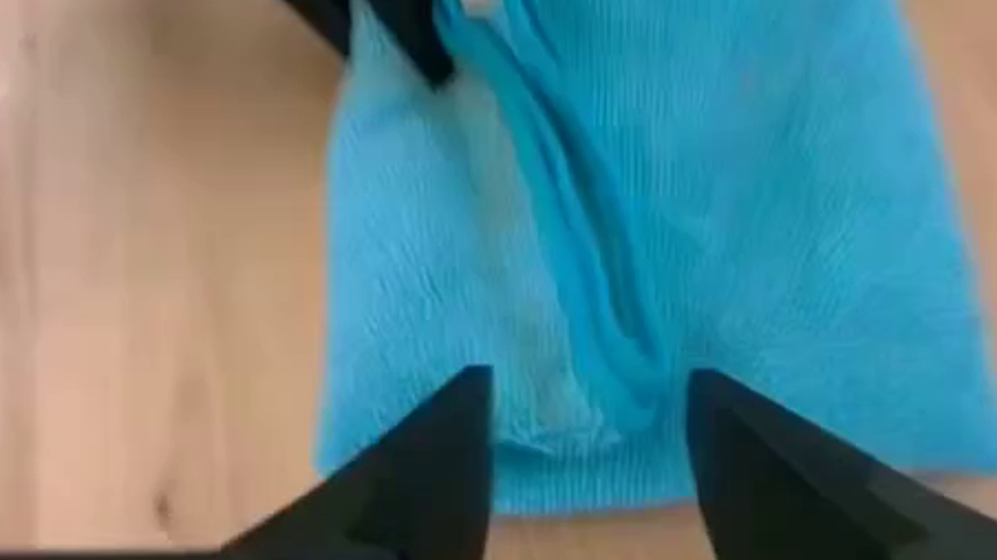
Question: Are my finger tips less than 0.042 m off from the towel at 717,188?
Answer: Nope

